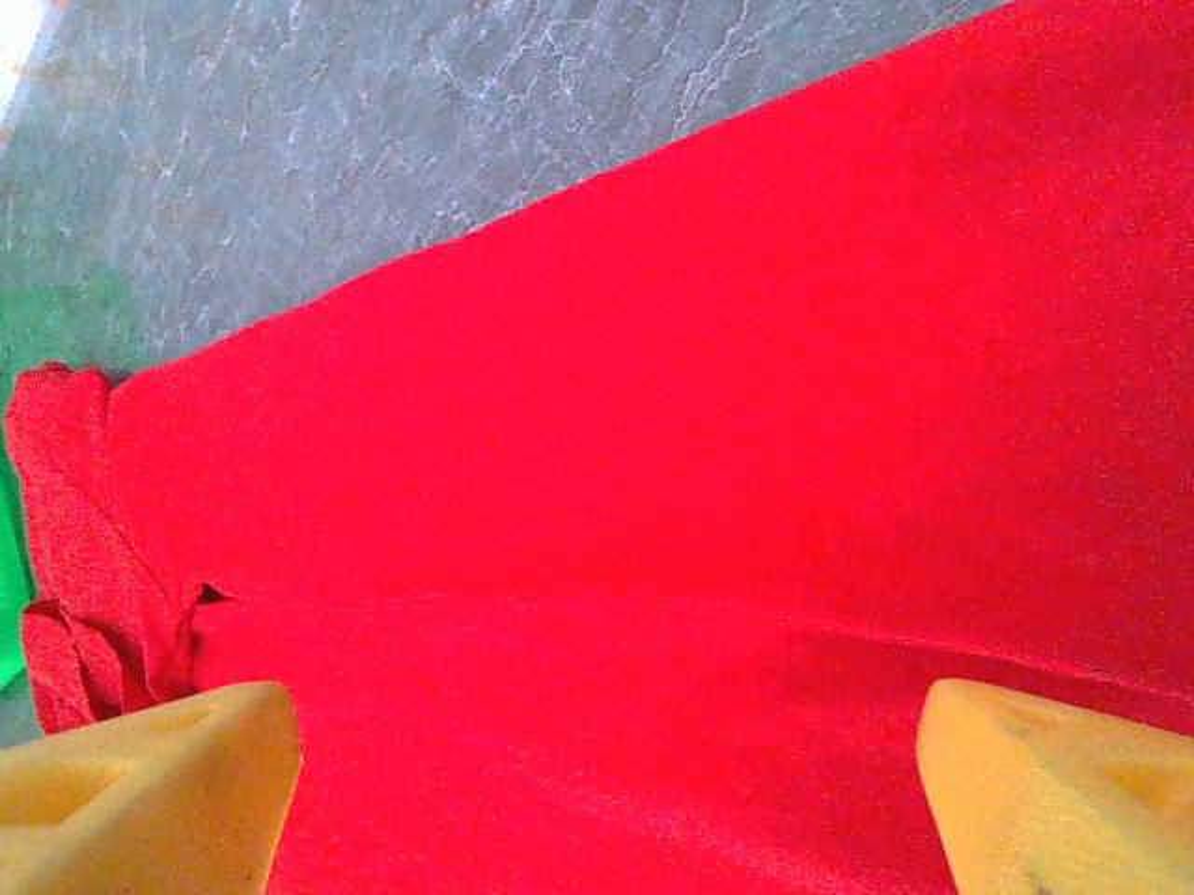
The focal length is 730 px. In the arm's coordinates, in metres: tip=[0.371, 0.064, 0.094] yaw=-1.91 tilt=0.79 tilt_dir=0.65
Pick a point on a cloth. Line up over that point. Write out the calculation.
Cloth: at (610, 513)
Where the gripper would land: (831, 600)
Offset right in the image ≈ -0.055 m
Offset up in the image ≈ 0.012 m
Image right, in the arm's axes = (cos(yaw), sin(yaw)) = (cos(-1.91), sin(-1.91)) = (-0.333, -0.943)
Image up, in the arm's axes = (-sin(yaw), cos(yaw)) = (0.943, -0.333)
Move = offset right × image right + offset up × image up = -0.055 × (-0.333, -0.943) + 0.012 × (0.943, -0.333) = (0.030, 0.048) m
New position = tip + move = (0.371, 0.064) + (0.030, 0.048) = (0.401, 0.112) m
Length of the move = √(0.030² + 0.048²) = 0.057 m
Already lined up (within 0.02 m)? 0.057 ≥ 0.02, so no
